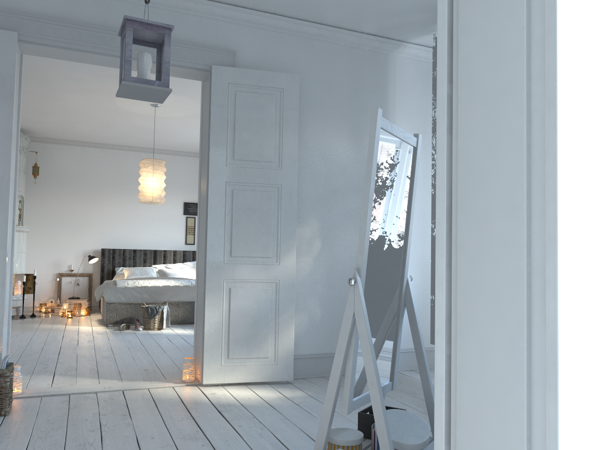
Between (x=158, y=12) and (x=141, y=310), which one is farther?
(x=141, y=310)

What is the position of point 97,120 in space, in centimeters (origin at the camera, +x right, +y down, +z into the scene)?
(-284, -160, 728)

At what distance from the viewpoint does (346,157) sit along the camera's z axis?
4319 mm

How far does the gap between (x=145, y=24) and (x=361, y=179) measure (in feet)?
7.76

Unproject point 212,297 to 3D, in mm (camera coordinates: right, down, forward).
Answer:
(-634, 459, 3761)

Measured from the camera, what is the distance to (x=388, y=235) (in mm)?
2119

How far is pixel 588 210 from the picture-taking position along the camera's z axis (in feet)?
3.30

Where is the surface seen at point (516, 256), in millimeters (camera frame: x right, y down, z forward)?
(452, 47, 1082)

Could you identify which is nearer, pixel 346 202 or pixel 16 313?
pixel 346 202

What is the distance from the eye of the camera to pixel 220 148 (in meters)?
3.82

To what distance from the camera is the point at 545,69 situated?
1.03m

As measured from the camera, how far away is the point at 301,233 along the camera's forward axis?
414 centimetres

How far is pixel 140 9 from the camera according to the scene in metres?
3.72

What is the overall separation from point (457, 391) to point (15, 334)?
6057 millimetres

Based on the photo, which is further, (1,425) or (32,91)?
(32,91)

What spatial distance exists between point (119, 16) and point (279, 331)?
2.53 m

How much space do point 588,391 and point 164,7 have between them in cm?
372

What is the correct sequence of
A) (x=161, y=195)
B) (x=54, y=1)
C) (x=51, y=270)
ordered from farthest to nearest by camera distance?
(x=51, y=270)
(x=161, y=195)
(x=54, y=1)

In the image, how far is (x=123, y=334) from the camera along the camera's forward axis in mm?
6128

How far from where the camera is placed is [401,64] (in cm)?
457

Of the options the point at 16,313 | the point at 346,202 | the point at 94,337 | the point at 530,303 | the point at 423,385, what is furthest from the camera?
the point at 16,313

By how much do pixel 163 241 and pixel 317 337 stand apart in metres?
5.68

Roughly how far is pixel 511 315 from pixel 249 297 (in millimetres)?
2871
